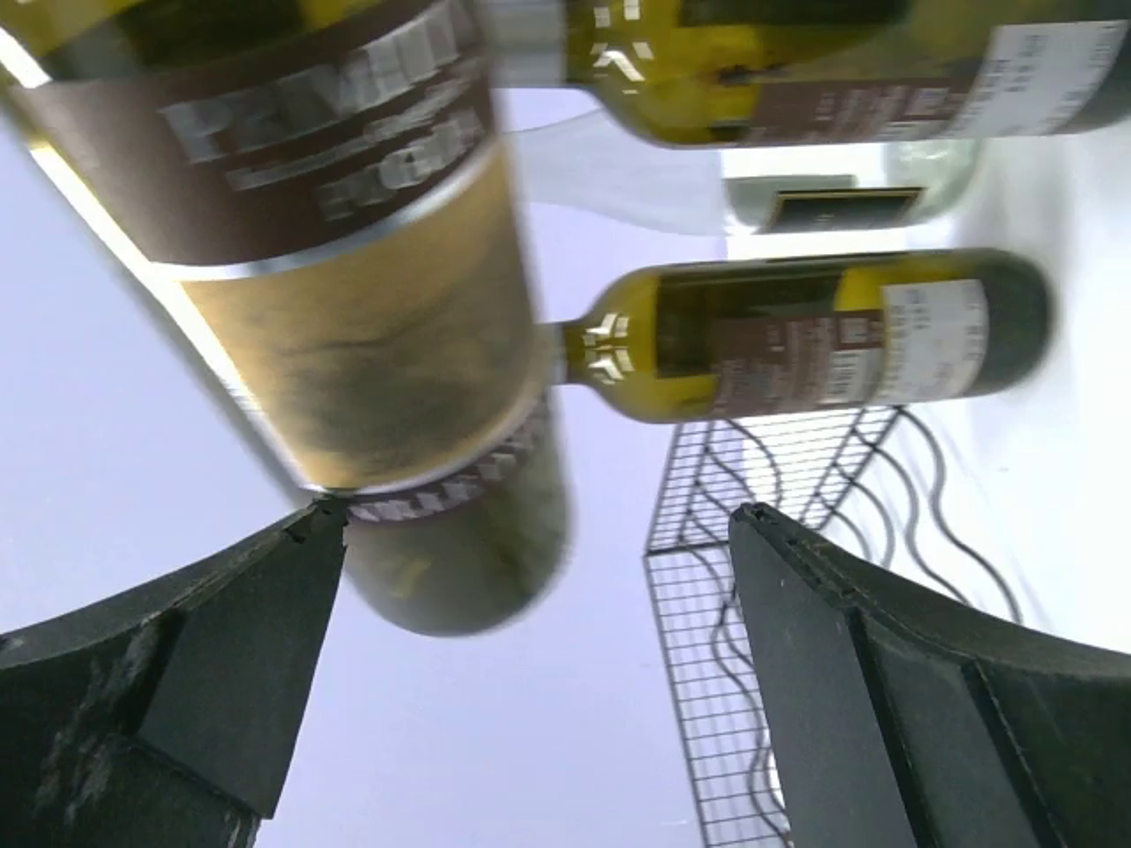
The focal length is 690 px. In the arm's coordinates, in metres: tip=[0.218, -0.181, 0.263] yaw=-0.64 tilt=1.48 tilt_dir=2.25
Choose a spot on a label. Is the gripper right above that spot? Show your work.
Label: at (937, 318)
Going straight down, the gripper lands at: (540, 519)
Error right in the picture: about -0.150 m, after correcting for the viewing angle (in raw pixels, the point is right of the landing spot)
Error up in the picture: about -0.037 m, after correcting for the viewing angle (in raw pixels, the point is above the landing spot)
Picture right, in the arm's axes = (cos(yaw), sin(yaw)) = (cos(-0.64), sin(-0.64)) = (0.802, -0.597)
Picture up, in the arm's axes = (-sin(yaw), cos(yaw)) = (0.597, 0.802)
Move = error right * picture right + error up * picture up = -0.150 * (0.802, -0.597) + (-0.037) * (0.597, 0.802) = (-0.142, 0.060) m
Goal = tip + move = (0.218, -0.181) + (-0.142, 0.060) = (0.076, -0.121) m
Length of the move = sqrt((-0.142)^2 + 0.060^2) = 0.154 m
Lined up (within 0.02 m)? 0.154 >= 0.02, so no
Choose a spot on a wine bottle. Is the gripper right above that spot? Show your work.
Wine bottle: at (584, 163)
Going straight down, the gripper lands at: (540, 519)
Error right in the picture: about -0.258 m, after correcting for the viewing angle (in raw pixels, the point is right of the landing spot)
Error up in the picture: about 0.006 m
Picture right, in the arm's axes = (cos(yaw), sin(yaw)) = (cos(-0.64), sin(-0.64)) = (0.802, -0.597)
Picture up, in the arm's axes = (-sin(yaw), cos(yaw)) = (0.597, 0.802)
Move = error right * picture right + error up * picture up = -0.258 * (0.802, -0.597) + 0.006 * (0.597, 0.802) = (-0.203, 0.159) m
Goal = tip + move = (0.218, -0.181) + (-0.203, 0.159) = (0.015, -0.022) m
Length of the move = sqrt((-0.203)^2 + 0.159^2) = 0.258 m
Lined up (within 0.02 m)? 0.258 >= 0.02, so no
